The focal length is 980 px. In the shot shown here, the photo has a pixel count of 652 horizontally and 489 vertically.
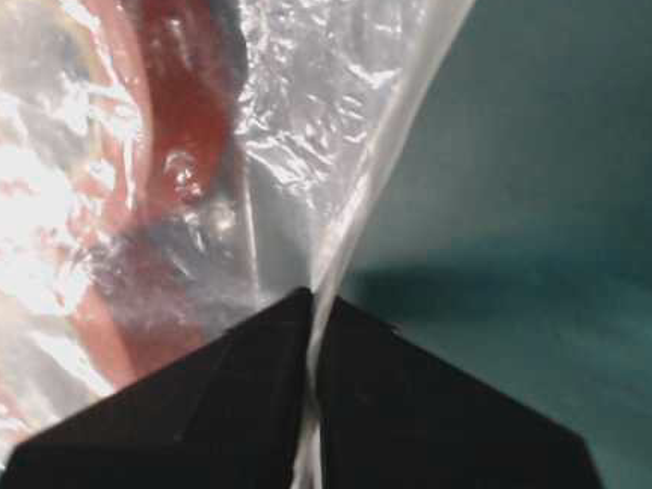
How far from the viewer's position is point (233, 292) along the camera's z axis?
0.18 meters

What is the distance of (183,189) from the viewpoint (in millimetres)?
175

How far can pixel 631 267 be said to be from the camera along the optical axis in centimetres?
13.0

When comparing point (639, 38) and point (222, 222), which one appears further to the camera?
point (222, 222)

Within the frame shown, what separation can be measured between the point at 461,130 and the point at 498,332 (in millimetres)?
31

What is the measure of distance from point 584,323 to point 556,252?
1.1cm

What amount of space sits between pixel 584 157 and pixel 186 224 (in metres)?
0.08

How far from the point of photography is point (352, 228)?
0.553 ft

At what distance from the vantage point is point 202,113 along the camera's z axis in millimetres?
171

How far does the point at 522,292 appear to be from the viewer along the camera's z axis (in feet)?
0.46

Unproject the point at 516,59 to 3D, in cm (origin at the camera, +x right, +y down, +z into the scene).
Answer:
(2.5, -2.4, 13.1)

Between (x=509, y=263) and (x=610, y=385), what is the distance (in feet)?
0.07

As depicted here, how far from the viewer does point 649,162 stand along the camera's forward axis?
124mm

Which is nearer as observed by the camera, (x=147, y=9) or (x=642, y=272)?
(x=642, y=272)

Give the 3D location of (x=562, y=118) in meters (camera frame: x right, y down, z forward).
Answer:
(0.031, -0.017, 0.130)

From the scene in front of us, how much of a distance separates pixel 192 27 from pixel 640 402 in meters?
0.09

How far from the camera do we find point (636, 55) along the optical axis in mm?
122

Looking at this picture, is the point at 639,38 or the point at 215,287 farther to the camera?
the point at 215,287

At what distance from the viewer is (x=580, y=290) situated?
135 mm

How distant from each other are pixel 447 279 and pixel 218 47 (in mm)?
57

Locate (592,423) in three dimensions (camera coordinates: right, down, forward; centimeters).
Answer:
(3.8, 2.6, 14.0)
